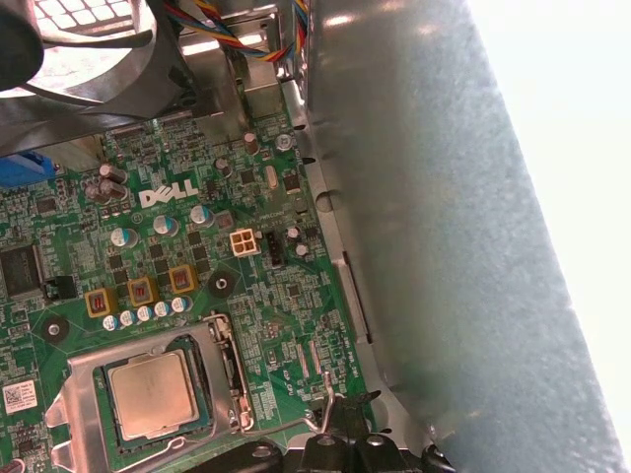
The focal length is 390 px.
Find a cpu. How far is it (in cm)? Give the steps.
Pixel: (151, 395)
Endpoints: (114, 406), (192, 387)
Size in the image = √((192 - 114)² + (406 - 387)²) = 80 px
Physical size ≈ 3.3 cm
Distance = focal length · physical size / size in the image = 390 · 3.3 / 80 = 16.1 cm
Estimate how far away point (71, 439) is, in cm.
16.0
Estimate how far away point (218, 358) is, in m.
0.168
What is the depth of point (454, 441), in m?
0.086
